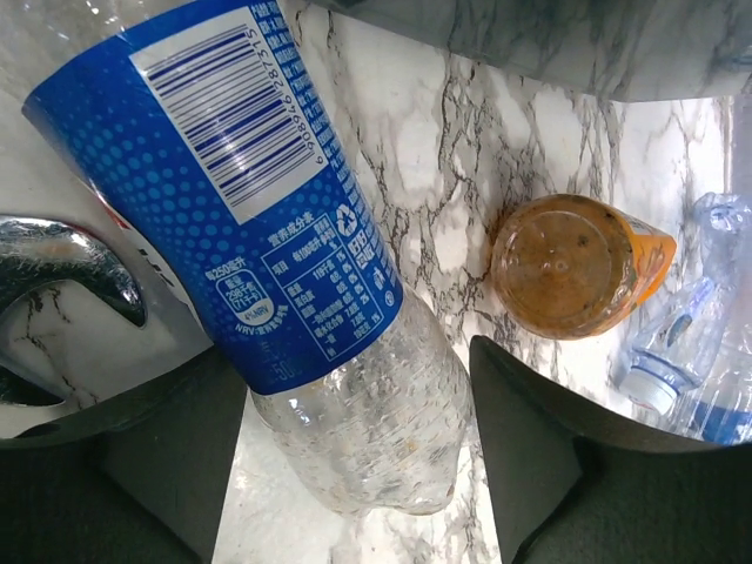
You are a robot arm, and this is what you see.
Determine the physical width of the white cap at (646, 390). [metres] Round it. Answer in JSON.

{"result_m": 0.02}

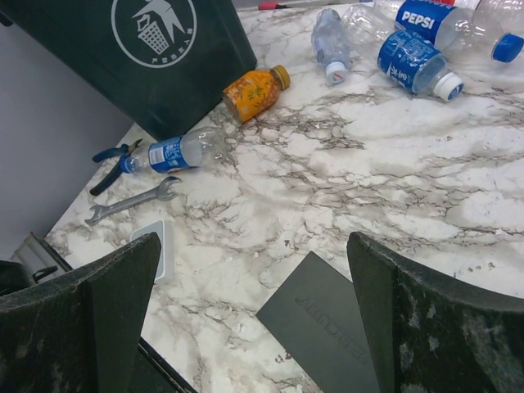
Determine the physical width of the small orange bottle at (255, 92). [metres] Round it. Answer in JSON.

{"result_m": 0.07}

